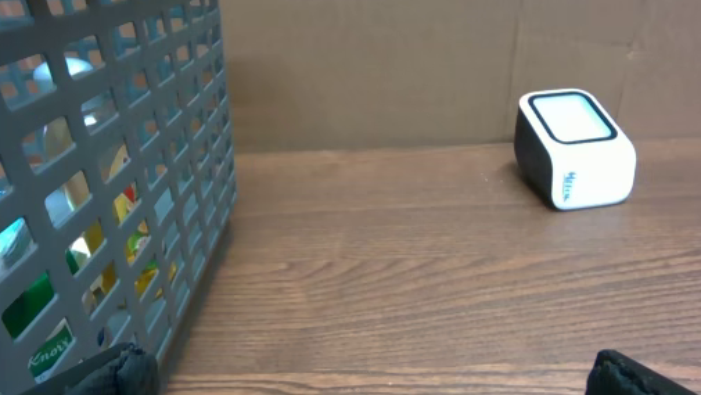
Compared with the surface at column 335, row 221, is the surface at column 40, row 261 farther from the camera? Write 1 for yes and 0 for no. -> 0
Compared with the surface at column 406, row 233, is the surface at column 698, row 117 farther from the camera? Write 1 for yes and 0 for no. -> 1
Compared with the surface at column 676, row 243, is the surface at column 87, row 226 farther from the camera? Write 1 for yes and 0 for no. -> 0
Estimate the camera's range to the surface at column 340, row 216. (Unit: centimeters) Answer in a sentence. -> The depth at the surface at column 340, row 216 is 47.1 cm.
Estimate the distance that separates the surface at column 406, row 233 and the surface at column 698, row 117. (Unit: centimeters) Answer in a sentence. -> The Euclidean distance from the surface at column 406, row 233 to the surface at column 698, row 117 measures 45.9 cm.
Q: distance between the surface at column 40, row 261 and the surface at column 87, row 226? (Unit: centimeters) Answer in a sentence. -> The distance separating the surface at column 40, row 261 and the surface at column 87, row 226 is roughly 3.0 cm.
